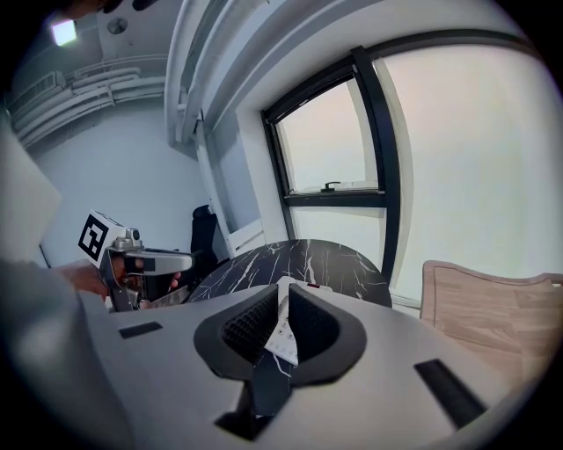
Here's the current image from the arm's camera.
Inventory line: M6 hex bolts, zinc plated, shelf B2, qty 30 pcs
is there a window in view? Yes, there's a dark-framed window with pale panes.
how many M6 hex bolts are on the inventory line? 30 pcs
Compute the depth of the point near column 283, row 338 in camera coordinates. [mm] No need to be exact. approximately 247 millimetres
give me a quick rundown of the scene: Wide-angle view of a white-walled room, with black gripper jaws in front and a dark table with white veining beyond them. A dark-framed window is behind the table and a wood-look panel is at the right. On the left, a hand holds a metallic device with a black-and-white marker, and pipes run overhead.
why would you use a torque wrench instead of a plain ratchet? It lets you tighten a fastener to a set torque so it's neither too loose nor overtightened.
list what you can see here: gripper jaws, dark marbled table, window, wood-look panel, handheld device with square marker, dark chair, overhead pipes
